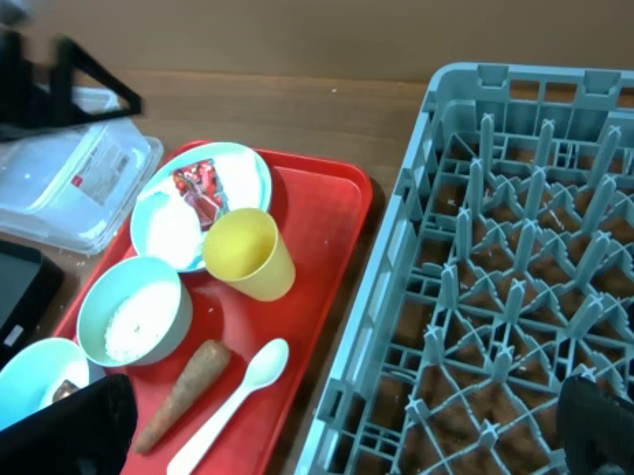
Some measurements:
- Vertically in the frame, which direction is the brown stick seen at (208, 360) from the cup seen at (255, 249): down or up?
- Down.
- Left or right in the image: which way should the cup seen at (255, 249) be moved to line up with the gripper?
- Right.
